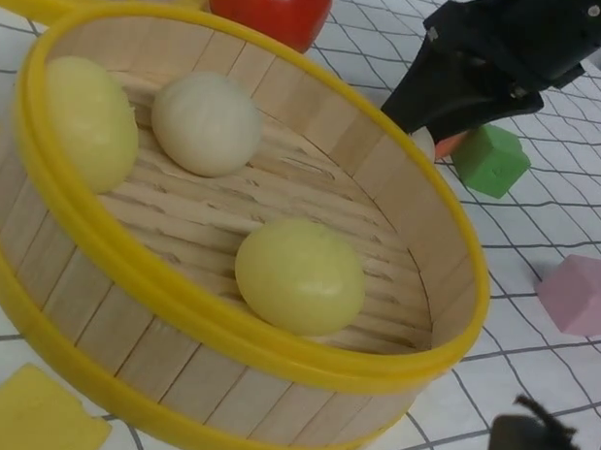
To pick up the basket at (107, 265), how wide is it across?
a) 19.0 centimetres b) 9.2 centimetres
a
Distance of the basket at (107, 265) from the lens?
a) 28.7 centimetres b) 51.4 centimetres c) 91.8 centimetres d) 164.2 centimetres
a
